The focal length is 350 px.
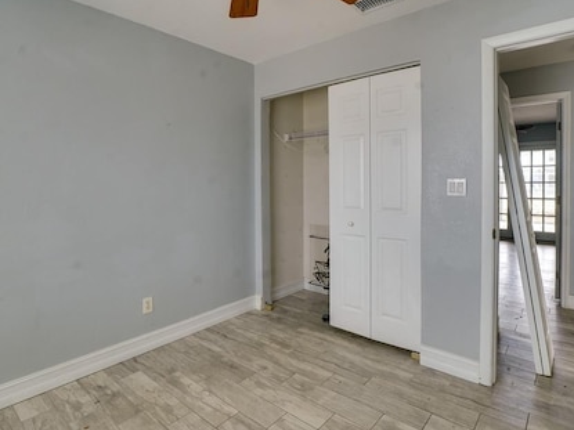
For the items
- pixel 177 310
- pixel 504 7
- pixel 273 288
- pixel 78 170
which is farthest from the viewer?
pixel 273 288

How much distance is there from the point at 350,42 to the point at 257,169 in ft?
4.84

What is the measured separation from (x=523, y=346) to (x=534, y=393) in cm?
70

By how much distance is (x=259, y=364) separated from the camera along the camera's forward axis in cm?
252

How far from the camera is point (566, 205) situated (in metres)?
3.47

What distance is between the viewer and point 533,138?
24.1 feet

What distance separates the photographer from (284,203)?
4158 mm

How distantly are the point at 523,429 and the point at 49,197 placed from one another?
3141 mm

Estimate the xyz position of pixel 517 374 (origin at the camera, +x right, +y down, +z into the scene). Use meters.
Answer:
(1.60, 1.10, 2.21)

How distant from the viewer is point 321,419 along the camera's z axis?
6.11 ft

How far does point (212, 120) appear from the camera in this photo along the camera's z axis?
3.32 meters

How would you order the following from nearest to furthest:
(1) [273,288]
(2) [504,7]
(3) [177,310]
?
(2) [504,7] < (3) [177,310] < (1) [273,288]

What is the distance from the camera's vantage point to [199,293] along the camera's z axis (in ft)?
10.5

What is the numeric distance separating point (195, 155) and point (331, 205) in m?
1.28

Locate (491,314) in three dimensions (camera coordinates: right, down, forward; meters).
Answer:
(1.33, 0.65, 2.11)

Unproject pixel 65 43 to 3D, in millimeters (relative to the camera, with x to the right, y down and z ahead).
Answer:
(-1445, -1117, 2480)

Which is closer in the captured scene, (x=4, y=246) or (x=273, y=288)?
(x=4, y=246)

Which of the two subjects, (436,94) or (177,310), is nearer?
(436,94)

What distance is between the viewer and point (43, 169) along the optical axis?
7.76 feet

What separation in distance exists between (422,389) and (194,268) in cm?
210

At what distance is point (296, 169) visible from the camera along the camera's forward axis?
430 cm

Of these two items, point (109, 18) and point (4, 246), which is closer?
point (4, 246)

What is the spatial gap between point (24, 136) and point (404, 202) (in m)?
2.57
